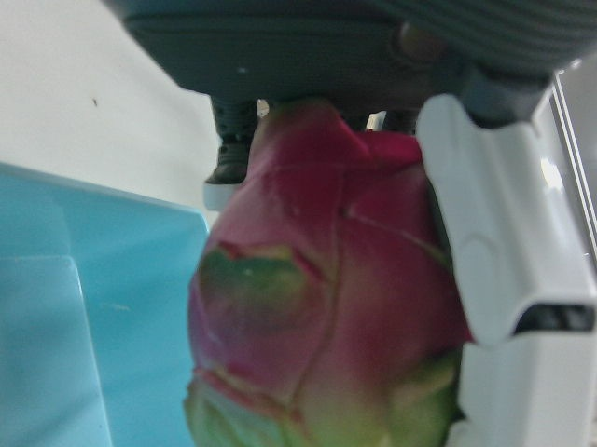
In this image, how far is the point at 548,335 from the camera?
6.2 cm

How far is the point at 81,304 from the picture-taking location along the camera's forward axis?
31.3 cm

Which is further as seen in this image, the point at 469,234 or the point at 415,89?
the point at 415,89

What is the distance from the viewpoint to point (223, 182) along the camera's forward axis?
139mm

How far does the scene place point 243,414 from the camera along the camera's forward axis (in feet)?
0.272

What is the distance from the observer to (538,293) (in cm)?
6.1

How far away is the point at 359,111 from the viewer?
10.6 centimetres

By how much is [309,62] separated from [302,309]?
0.049 metres

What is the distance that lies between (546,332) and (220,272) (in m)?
0.060

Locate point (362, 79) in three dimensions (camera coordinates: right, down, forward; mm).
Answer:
(13, -30, 92)

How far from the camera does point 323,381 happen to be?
0.256 ft

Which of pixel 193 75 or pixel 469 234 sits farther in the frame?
pixel 193 75

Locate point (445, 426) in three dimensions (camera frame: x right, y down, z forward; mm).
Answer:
(26, 37, 77)

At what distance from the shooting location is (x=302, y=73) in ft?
0.298

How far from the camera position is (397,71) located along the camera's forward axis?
88mm

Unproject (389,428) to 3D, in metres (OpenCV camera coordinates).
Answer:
(0.016, 0.036, 0.076)

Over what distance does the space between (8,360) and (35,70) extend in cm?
21.8

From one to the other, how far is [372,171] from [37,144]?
307 millimetres

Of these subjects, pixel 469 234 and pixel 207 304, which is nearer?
pixel 469 234
